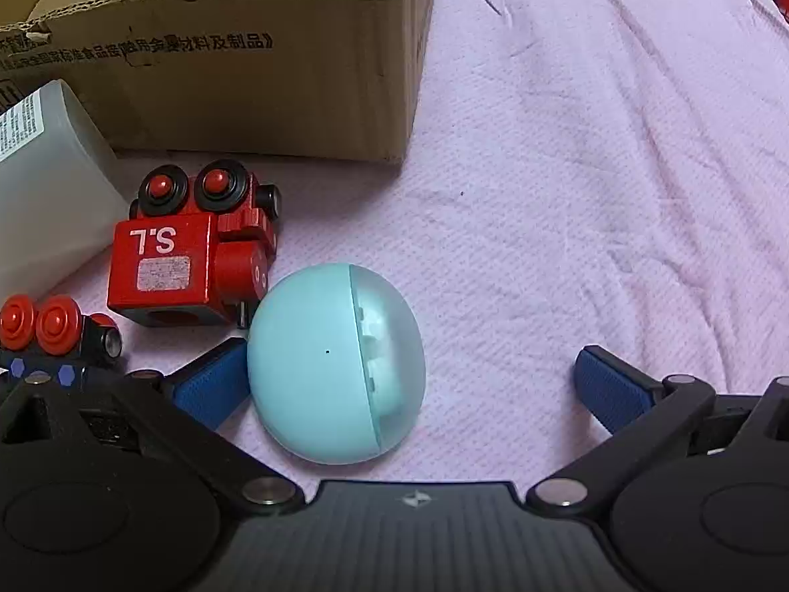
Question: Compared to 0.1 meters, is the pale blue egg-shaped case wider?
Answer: nope

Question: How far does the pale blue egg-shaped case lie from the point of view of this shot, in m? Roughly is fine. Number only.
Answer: 0.12

